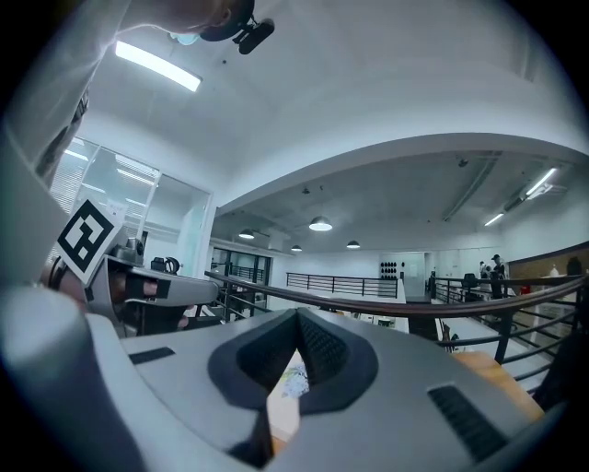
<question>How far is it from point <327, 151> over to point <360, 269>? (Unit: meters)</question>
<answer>6.18 metres</answer>
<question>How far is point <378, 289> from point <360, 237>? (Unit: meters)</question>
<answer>2.51 metres</answer>
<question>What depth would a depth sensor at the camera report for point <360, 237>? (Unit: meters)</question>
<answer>6.07 metres</answer>
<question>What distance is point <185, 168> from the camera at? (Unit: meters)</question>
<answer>1.73 metres</answer>
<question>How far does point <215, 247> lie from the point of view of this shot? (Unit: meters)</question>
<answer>5.13 metres</answer>
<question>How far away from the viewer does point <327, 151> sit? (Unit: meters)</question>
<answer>1.16 metres</answer>
